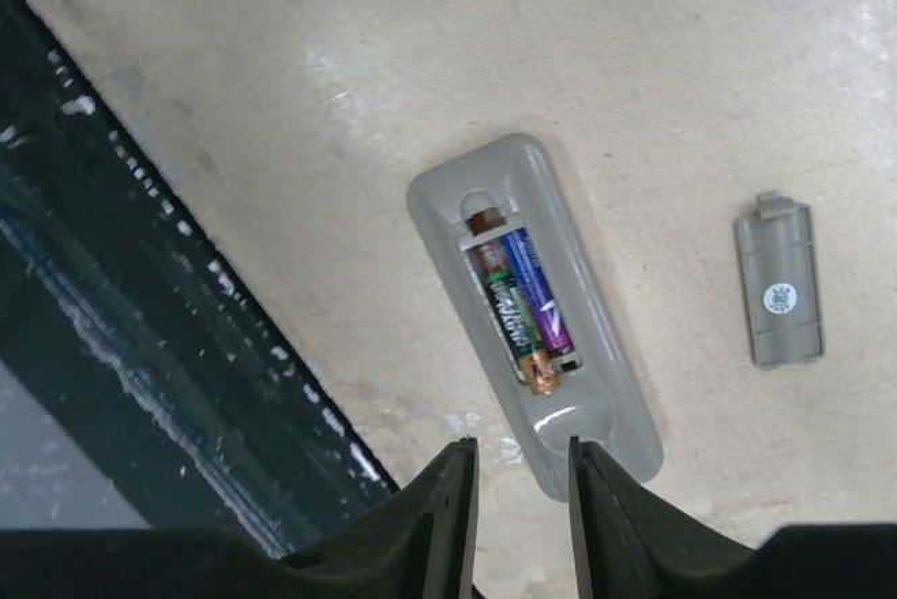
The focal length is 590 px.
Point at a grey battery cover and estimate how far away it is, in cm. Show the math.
Position in the image: (774, 231)
Edges: (769, 193), (792, 362)
Size in the image = √((792 - 769)² + (362 - 193)²) = 171 px
True size ≈ 6.1 cm
Depth = focal length × true size / size in the image = 590 × 6.1 / 171 = 21.0 cm
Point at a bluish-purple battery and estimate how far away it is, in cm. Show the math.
Position in the image: (518, 244)
Edges: (511, 233), (563, 354)
Size in the image = √((563 - 511)² + (354 - 233)²) = 132 px
True size ≈ 4.4 cm
Depth = focal length × true size / size in the image = 590 × 4.4 / 132 = 19.7 cm
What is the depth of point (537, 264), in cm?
19.2
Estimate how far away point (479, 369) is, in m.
0.230
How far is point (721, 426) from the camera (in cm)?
22.6
